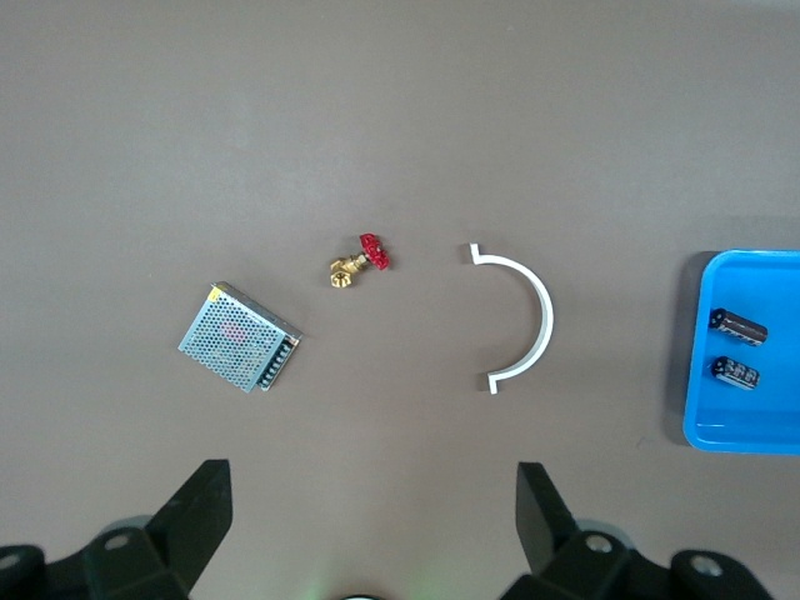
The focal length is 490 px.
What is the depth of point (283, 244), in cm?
63.9
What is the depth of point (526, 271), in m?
0.610
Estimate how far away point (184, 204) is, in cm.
63.5
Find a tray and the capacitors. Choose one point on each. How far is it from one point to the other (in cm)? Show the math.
Tray: pixel (750, 431), depth ≈ 64.6 cm
Capacitors: pixel (740, 325), depth ≈ 60.4 cm
Offset in the image plane ≈ 15.1 cm
Depth offset = 64.6 - 60.4 = 4.2 cm
Straight-line distance = sqrt(offset in the image plane^2 + depth offset^2) = sqrt(15.1^2 + 4.2^2) = 15.7 cm
